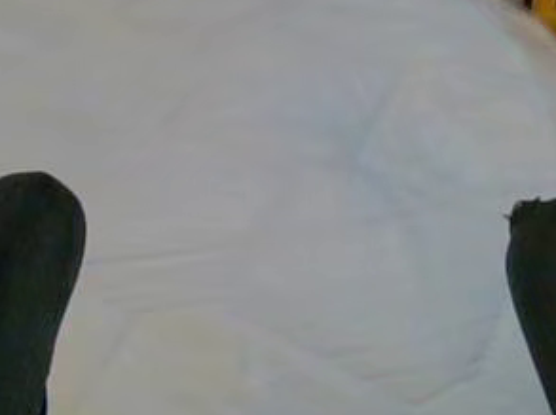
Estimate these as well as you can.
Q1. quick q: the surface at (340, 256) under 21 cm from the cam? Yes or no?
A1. No.

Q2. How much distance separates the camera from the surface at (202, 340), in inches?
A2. Approximately 13.2 in.

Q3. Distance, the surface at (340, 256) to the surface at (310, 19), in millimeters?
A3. Approximately 195 mm.

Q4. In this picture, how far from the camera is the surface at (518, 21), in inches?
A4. Approximately 19.3 in.

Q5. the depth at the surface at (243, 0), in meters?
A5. Approximately 0.514 m.

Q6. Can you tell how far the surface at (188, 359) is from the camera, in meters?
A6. Approximately 0.330 m.

